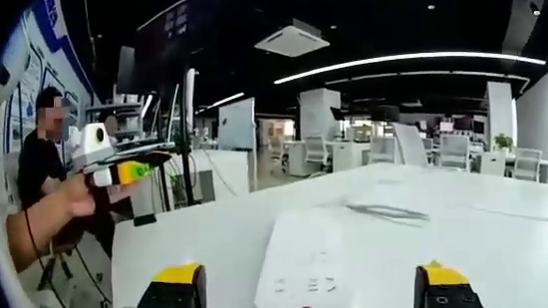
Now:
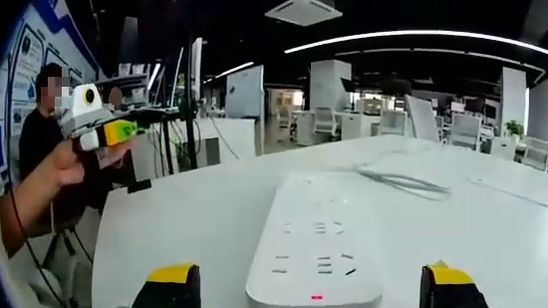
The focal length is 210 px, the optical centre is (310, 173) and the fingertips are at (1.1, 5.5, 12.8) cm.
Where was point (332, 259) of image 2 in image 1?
[319, 280]
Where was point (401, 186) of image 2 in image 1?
[384, 216]
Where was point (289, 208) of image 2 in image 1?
[285, 243]
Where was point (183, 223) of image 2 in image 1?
[192, 255]
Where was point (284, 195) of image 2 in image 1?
[280, 232]
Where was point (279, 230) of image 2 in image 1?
[277, 261]
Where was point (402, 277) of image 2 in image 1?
[381, 294]
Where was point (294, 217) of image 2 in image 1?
[289, 251]
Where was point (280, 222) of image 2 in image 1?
[279, 253]
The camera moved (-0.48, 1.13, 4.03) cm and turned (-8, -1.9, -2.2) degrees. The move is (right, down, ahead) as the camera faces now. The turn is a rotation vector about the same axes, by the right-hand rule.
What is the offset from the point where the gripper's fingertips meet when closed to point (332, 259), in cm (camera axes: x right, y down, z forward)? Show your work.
In image 1: (319, 280)
Lens distortion: too large to triangulate
Depth: about 11.3 cm
Right of the camera: about 1.3 cm
Down from the camera: about 4.9 cm
From the fingertips = (right, down, depth) - fingertips = (1.3, 4.9, 11.3) - (1.1, 5.5, 12.8) = (0.2, -0.6, -1.5) cm
Would the fingertips close on that exact spot? yes
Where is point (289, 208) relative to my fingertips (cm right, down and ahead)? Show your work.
In image 1: (285, 243)
Lens distortion: small
Without the rotation = (285, 243) rotated by (8, 1.9, 2.2) degrees = (291, 211)
Disparity in y = 211 - 208 = 3 px, too small to triangulate
Depth: about 17.7 cm
Right of the camera = (x - centre x) * depth / focal length = (289 - 310) * 17.7 / 210 = -1.8 cm
Down from the camera = (y - centre y) * depth / focal length = (208 - 173) * 17.7 / 210 = 3.0 cm
From the fingertips = (right, down, depth) - fingertips = (-1.8, 3.0, 17.7) - (1.1, 5.5, 12.8) = (-2.9, -2.5, 4.9) cm
Would the fingertips close on that exact spot? no
